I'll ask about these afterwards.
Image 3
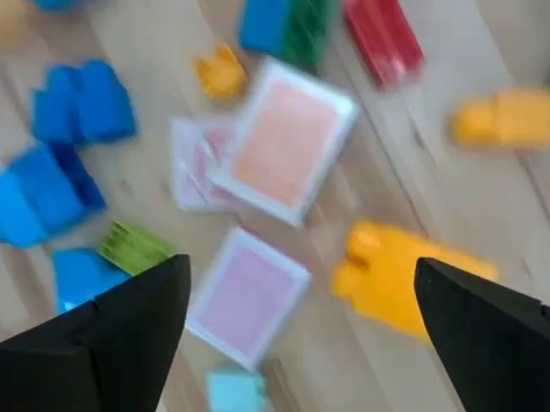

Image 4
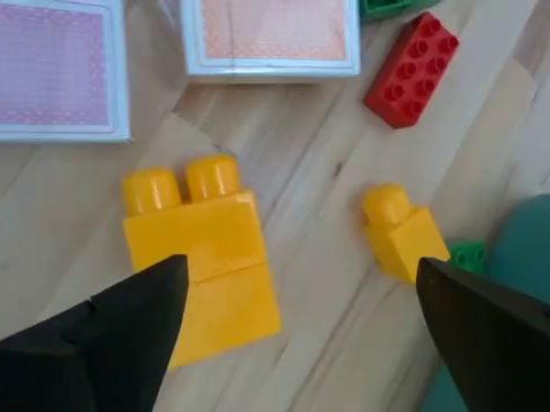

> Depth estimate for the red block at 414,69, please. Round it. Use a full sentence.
The estimated depth of the red block at 414,69 from the camera is 9 in.
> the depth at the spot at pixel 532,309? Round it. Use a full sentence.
The estimated depth of the spot at pixel 532,309 from the camera is 3 in.
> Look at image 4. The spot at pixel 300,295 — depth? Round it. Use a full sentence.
The spot at pixel 300,295 sits 9 in from the camera.
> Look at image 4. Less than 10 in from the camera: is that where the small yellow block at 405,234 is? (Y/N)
Y
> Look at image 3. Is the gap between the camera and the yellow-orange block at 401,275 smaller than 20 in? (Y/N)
Y
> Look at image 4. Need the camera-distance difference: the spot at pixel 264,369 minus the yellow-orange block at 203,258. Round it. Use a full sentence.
The difference in camera distance, the spot at pixel 264,369 minus the yellow-orange block at 203,258, is 2 in.
